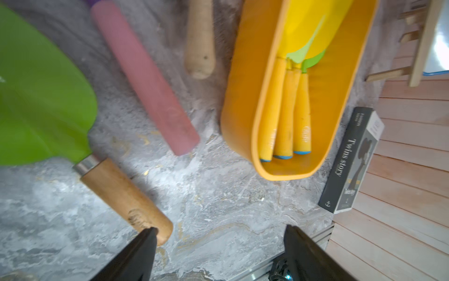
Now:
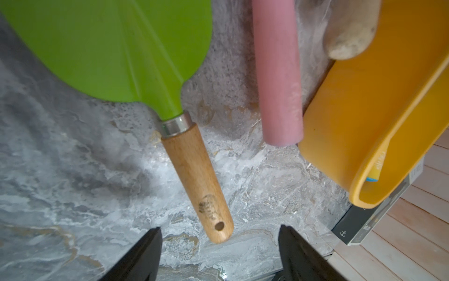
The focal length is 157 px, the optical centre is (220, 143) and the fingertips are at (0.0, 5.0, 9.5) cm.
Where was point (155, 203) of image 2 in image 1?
[104, 229]
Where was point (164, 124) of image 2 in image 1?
[76, 168]
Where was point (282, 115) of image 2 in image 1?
[169, 132]
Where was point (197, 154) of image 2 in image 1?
[110, 181]
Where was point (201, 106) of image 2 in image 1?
[115, 142]
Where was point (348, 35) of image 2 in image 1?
[191, 65]
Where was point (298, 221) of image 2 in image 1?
[270, 205]
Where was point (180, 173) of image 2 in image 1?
[102, 199]
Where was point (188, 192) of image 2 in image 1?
[117, 212]
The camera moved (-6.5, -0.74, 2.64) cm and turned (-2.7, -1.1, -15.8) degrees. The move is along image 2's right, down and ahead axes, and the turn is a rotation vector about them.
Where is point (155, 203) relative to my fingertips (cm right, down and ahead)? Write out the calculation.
Same point in image 1: (104, 229)
Lens distortion: small
Without the rotation = (104, 229) rotated by (2.7, 1.1, 15.8) degrees = (93, 186)
Parallax in x = 93 - 155 = -62 px
Pixels from centre = 93 - 220 = -127 px
Depth = (focal length * move right - pixels from centre * move ahead) / parallax = (157 * (-6.5) - (-127) * 2.64) / (-62) = (-1020.5 - (-335.28)) / (-62) = -685.22 / (-62) = 11.1 cm
Right of the camera ~ -4.5 cm
Down from the camera ~ 3.9 cm
From the fingertips = (right, down, depth) - fingertips = (-4.5, 3.9, 11.1) - (0.0, 5.0, 9.5) = (-4.5, -1.1, 1.6) cm
Between the fingers? no
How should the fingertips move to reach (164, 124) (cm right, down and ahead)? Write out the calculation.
Same point in image 1: (76, 168)
Lens distortion: small
Without the rotation = (76, 168) rotated by (2.7, 1.1, 15.8) degrees = (81, 121)
Parallax in x = 81 - 164 = -83 px
Pixels from centre = 81 - 220 = -139 px
Depth = (focal length * move right - pixels from centre * move ahead) / parallax = (157 * (-6.5) - (-139) * 2.64) / (-83) = (-1020.5 - (-366.96)) / (-83) = -653.54 / (-83) = 7.9 cm
Right of the camera = (x - centre x) * depth / focal length = (164 - 220) * 7.9 / 157 = -2.8 cm
Down from the camera = (y - centre y) * depth / focal length = (124 - 143) * 7.9 / 157 = -1.0 cm
From the fingertips = (right, down, depth) - fingertips = (-2.8, -1.0, 7.9) - (0.0, 5.0, 9.5) = (-2.8, -6.0, -1.6) cm
Between the fingers? no
